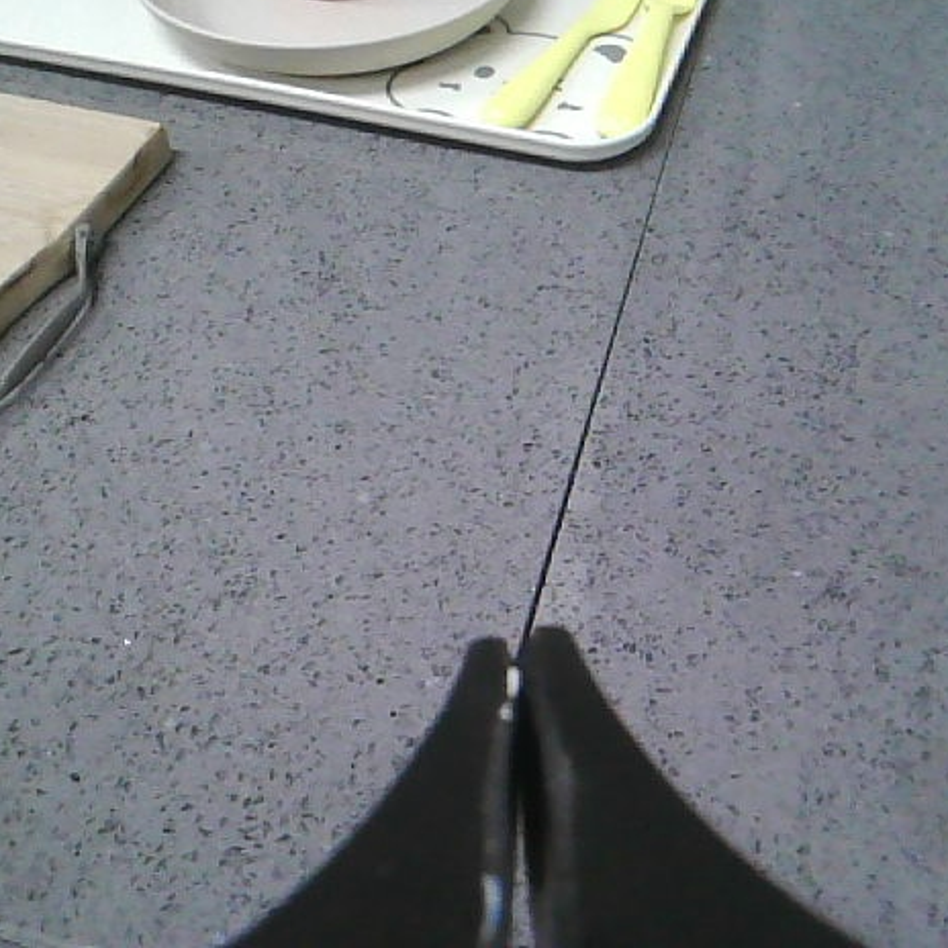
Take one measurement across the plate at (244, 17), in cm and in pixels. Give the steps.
Physical size ≈ 14.8 cm
Edge pixels: (162, 21), (487, 21)
Apparent size = 487 - 162 = 325 px
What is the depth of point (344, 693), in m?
0.279
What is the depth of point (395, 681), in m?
0.282
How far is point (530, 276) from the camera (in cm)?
38.9
